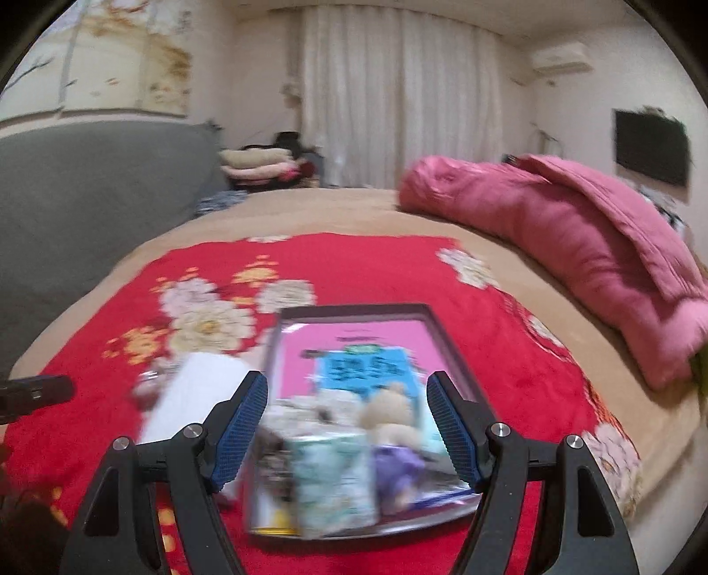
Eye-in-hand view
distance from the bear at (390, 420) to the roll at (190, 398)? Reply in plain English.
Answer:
A string stretched from the bear at (390, 420) to the roll at (190, 398) would measure 6.5 in.
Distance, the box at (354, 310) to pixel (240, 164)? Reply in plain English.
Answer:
The segment joining the box at (354, 310) and pixel (240, 164) has a length of 71.2 in.
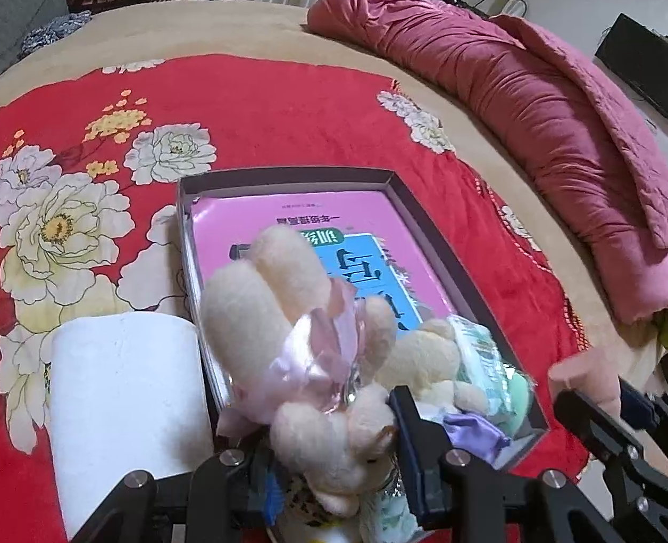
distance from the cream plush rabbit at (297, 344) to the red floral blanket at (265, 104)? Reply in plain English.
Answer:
A string stretched from the cream plush rabbit at (297, 344) to the red floral blanket at (265, 104) would measure 17.5 in.
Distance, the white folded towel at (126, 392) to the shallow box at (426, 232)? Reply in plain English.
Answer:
The segment joining the white folded towel at (126, 392) and the shallow box at (426, 232) has a length of 11.4 in.
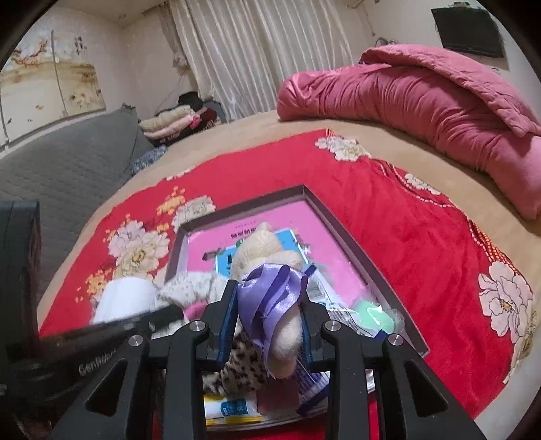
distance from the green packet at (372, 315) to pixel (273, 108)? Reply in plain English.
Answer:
A string stretched from the green packet at (372, 315) to pixel (273, 108) would measure 114.0 in.
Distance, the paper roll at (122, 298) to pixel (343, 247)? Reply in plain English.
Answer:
The segment joining the paper roll at (122, 298) and pixel (343, 247) has a length of 10.4 in.
